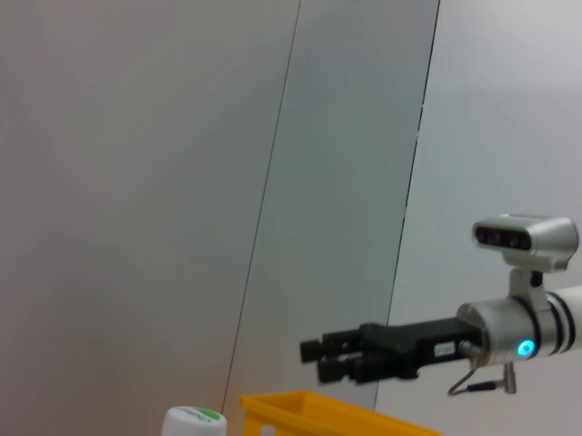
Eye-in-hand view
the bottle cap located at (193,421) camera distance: 27.0 centimeters
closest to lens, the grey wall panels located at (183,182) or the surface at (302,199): the grey wall panels located at (183,182)
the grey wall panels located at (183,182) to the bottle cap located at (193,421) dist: 36.3 centimeters
